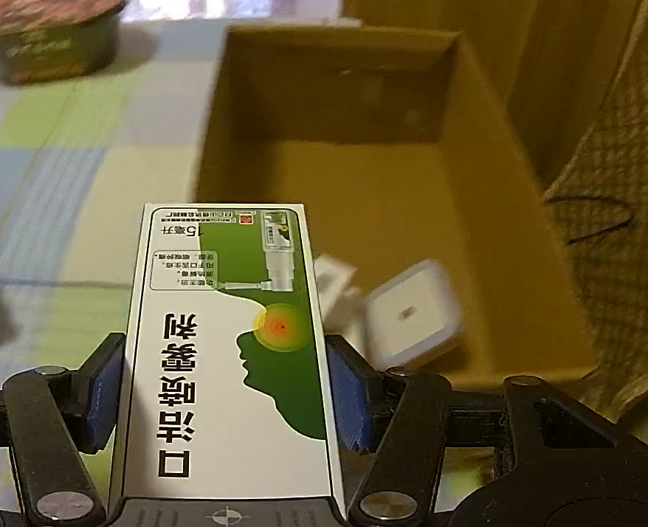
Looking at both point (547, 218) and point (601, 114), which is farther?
point (601, 114)

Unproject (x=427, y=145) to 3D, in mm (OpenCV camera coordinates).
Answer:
(107, -117, 546)

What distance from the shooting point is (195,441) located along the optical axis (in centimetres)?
11.5

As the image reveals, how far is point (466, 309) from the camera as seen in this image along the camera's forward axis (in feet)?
1.402

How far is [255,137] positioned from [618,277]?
1.859 ft

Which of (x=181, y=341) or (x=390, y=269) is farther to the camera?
(x=390, y=269)

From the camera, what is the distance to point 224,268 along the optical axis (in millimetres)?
152

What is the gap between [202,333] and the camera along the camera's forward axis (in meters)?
0.136

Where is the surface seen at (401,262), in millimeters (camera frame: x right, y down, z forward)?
(64, 0, 455)

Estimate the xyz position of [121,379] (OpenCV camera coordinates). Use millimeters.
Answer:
(-47, 28, 122)

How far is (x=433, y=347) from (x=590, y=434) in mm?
276

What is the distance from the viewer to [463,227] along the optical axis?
0.476 metres

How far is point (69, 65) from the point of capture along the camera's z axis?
57.4 cm

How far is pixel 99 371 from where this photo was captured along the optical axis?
110mm

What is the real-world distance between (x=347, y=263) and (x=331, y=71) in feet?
0.570

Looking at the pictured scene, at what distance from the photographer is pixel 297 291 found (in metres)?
0.151

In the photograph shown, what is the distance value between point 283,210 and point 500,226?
0.260 metres

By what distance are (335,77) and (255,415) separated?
1.352 ft

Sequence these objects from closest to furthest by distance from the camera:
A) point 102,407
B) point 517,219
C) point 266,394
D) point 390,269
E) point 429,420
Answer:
point 429,420 < point 102,407 < point 266,394 < point 517,219 < point 390,269

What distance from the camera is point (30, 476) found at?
58 mm

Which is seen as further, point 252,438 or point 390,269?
point 390,269

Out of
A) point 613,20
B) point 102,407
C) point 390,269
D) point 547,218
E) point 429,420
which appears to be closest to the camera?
point 429,420

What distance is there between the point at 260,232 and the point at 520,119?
859 millimetres
